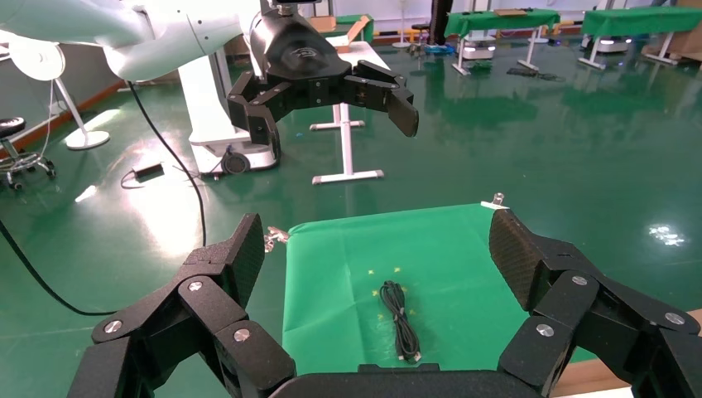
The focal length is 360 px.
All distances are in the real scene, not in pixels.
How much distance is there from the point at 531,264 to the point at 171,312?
4.25 inches

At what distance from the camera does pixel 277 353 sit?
3.02 inches

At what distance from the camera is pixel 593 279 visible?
0.100 metres

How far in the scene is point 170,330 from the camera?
3.56 inches

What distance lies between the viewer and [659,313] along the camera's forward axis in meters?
0.088

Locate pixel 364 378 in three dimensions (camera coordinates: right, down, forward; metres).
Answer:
(0.002, 0.033, 0.068)

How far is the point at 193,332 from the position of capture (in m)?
0.096

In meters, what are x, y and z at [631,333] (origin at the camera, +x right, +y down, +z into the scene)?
(0.069, 0.032, 0.088)

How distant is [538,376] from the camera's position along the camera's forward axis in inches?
2.70

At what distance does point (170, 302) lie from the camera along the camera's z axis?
0.097 meters

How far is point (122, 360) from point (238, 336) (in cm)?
2.4

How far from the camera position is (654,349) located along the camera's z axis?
0.083 m

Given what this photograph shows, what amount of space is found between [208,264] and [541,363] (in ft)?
0.300

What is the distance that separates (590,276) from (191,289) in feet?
0.362

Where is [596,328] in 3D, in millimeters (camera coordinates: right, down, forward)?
(64, 33, 94)

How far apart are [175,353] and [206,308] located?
0.017 meters

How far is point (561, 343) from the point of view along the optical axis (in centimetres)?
7.6
